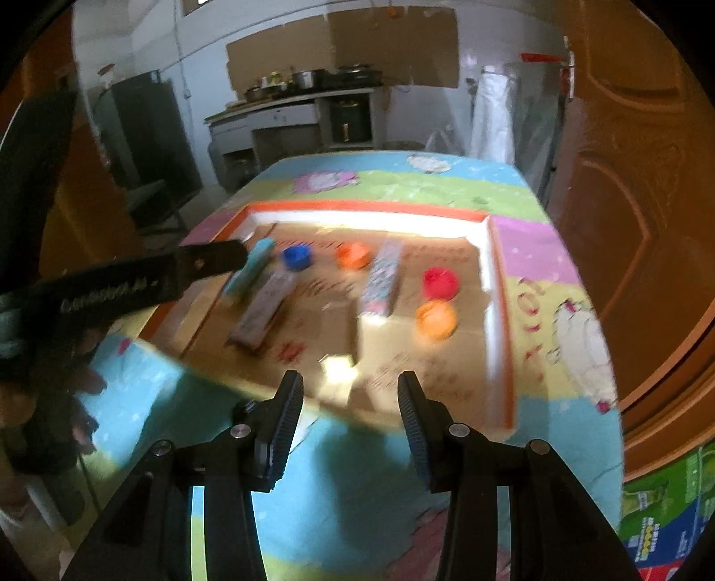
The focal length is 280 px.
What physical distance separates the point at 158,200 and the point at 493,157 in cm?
258.9

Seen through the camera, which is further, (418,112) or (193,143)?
(193,143)

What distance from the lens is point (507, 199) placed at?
1.144ft

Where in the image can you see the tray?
(494, 277)

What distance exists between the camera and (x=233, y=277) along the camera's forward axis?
25.2cm

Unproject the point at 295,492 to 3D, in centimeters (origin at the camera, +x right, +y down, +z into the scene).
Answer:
(-3.4, 11.3, 13.7)

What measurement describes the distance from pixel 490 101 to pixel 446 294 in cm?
124.6

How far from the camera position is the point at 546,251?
0.854 ft

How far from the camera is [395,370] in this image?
18.6cm

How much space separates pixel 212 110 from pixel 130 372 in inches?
104.82

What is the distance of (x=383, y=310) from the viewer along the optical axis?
20.8cm

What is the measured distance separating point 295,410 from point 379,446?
0.081 metres

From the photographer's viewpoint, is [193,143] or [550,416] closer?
[550,416]

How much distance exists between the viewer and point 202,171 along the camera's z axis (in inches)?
90.55

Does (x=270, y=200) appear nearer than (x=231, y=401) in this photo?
No

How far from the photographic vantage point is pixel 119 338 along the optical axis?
0.235m

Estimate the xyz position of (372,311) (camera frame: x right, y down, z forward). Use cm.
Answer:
(1.6, 0.4, 21.2)

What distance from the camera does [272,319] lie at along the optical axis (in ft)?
0.730
